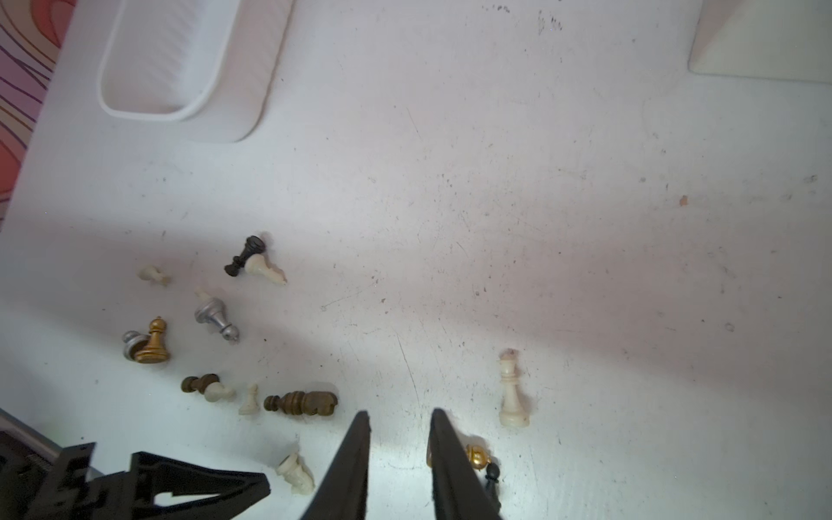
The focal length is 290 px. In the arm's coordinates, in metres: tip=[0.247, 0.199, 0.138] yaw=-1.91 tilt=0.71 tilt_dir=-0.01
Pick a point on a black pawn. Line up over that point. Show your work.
Black pawn: pixel (492, 472)
Where the gripper would land: (450, 368)
Error right in the picture ≈ 0.028 m
Error up in the picture ≈ -0.060 m
Picture right, in the arm's axes = (cos(yaw), sin(yaw)) = (cos(-1.91), sin(-1.91)) = (-0.333, -0.943)
Picture up, in the arm's axes = (-sin(yaw), cos(yaw)) = (0.943, -0.333)
Move = error right × picture right + error up × picture up = 0.028 × (-0.333, -0.943) + (-0.060) × (0.943, -0.333) = (-0.066, -0.006) m
New position = tip + move = (0.247, 0.199) + (-0.066, -0.006) = (0.181, 0.193) m
Distance to move = √((-0.066)² + (-0.006)²) = 0.066 m
Lined up before moving (within 0.02 m)? 0.066 ≥ 0.02, so no
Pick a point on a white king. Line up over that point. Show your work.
White king: pixel (511, 391)
Where the gripper would land: (450, 368)
Error right in the picture ≈ 0.042 m
Error up in the picture ≈ -0.011 m
Picture right, in the arm's axes = (cos(yaw), sin(yaw)) = (cos(-1.91), sin(-1.91)) = (-0.333, -0.943)
Picture up, in the arm's axes = (-sin(yaw), cos(yaw)) = (0.943, -0.333)
Move = error right × picture right + error up × picture up = 0.042 × (-0.333, -0.943) + (-0.011) × (0.943, -0.333) = (-0.024, -0.036) m
New position = tip + move = (0.247, 0.199) + (-0.024, -0.036) = (0.223, 0.163) m
Distance to move = √((-0.024)² + (-0.036)²) = 0.043 m
Lined up before moving (within 0.02 m)? 0.043 ≥ 0.02, so no
